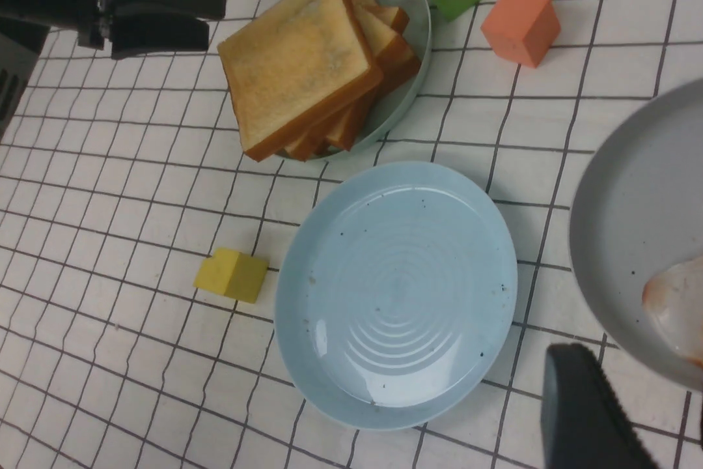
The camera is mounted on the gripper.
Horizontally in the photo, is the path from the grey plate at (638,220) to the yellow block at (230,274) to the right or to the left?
Left
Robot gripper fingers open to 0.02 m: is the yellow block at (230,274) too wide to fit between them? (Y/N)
Y
